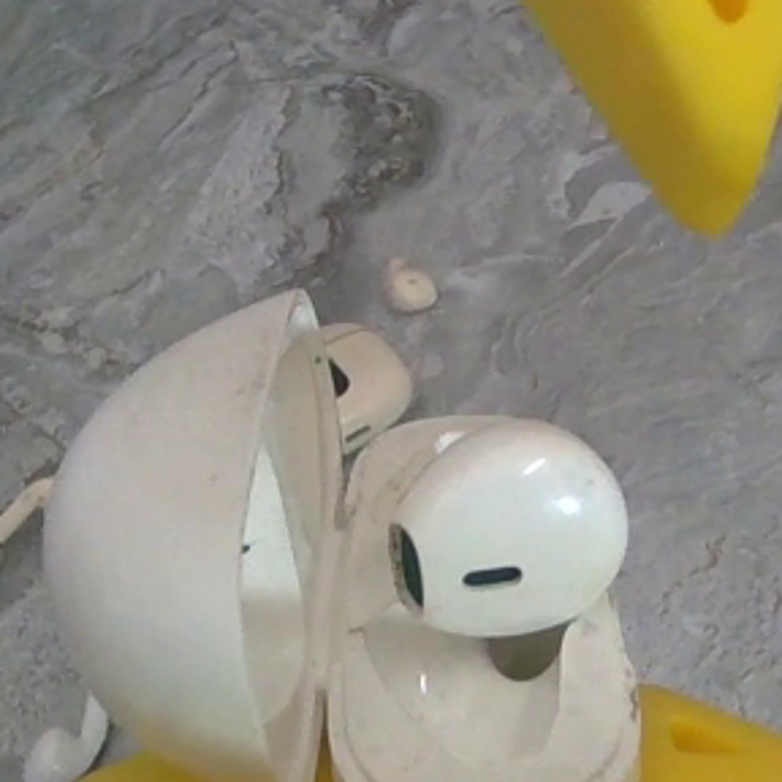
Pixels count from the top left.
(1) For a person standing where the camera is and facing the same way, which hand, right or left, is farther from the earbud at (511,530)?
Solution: left
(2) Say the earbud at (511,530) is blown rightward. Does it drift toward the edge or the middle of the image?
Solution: the edge
